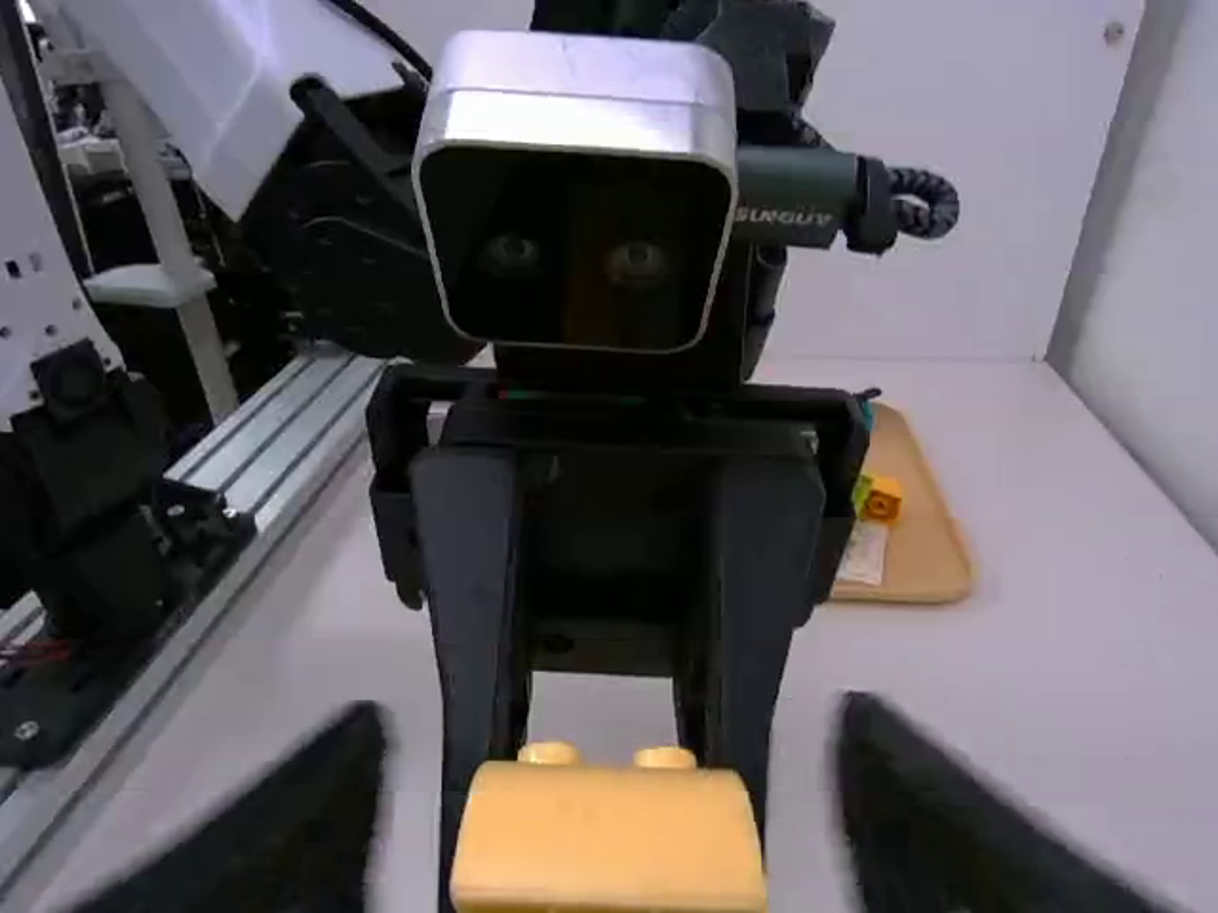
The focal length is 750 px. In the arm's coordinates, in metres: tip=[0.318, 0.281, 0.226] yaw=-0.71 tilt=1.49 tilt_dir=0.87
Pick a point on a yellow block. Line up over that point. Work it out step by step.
Yellow block: pixel (556, 837)
Where the gripper would land: below the picture
Gap right in the picture ≈ -0.006 m
Gap up in the picture ≈ -0.017 m, after correcting for the viewing angle (in raw pixels, the point is above the landing spot)
Picture right, in the arm's axes = (cos(yaw), sin(yaw)) = (cos(-0.71), sin(-0.71)) = (0.758, -0.652)
Picture up, in the arm's axes = (-sin(yaw), cos(yaw)) = (0.652, 0.758)
Move = gap right × picture right + gap up × picture up = -0.006 × (0.758, -0.652) + (-0.017) × (0.652, 0.758) = (-0.016, -0.009) m
Goal = tip + move = (0.318, 0.281) + (-0.016, -0.009) = (0.302, 0.272) m
Length of the move = √((-0.016)² + (-0.009)²) = 0.018 m
Already lined up (within 0.02 m)? 0.018 < 0.02, so yes
